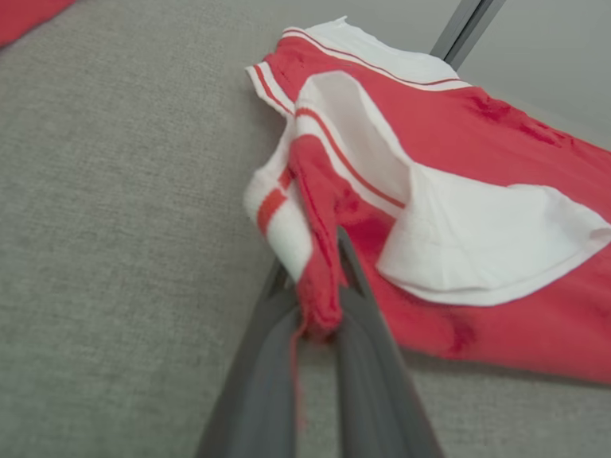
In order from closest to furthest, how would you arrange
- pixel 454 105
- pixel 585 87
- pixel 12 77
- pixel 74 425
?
pixel 74 425 → pixel 12 77 → pixel 454 105 → pixel 585 87

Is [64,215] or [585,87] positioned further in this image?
[585,87]

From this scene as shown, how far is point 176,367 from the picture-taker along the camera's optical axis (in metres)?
0.12

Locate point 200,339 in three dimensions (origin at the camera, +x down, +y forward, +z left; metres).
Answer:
(0.035, 0.126, 0.033)

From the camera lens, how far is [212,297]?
0.14 meters

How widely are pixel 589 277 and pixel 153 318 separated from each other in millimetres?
201

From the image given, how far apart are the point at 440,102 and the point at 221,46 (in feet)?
0.53

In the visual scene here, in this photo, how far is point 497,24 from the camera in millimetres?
604

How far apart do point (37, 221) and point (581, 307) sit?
223 millimetres

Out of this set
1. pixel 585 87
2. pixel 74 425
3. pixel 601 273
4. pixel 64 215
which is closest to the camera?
pixel 74 425

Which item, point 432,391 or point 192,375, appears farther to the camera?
point 432,391

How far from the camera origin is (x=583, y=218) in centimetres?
16.6

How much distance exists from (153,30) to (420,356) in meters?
0.23

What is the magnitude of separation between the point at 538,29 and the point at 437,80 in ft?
1.52

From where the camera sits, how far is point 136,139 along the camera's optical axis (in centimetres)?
16.5

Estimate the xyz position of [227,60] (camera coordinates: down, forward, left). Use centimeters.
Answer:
(-10.0, 22.8, 4.6)

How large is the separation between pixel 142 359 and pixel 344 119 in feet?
0.33

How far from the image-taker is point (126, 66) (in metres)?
0.19

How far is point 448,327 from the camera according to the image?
138mm

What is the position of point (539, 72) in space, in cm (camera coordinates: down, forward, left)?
(-28.0, 65.8, -42.0)

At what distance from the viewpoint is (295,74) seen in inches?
8.88

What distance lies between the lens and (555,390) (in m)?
0.16

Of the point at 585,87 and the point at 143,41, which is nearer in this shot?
the point at 143,41
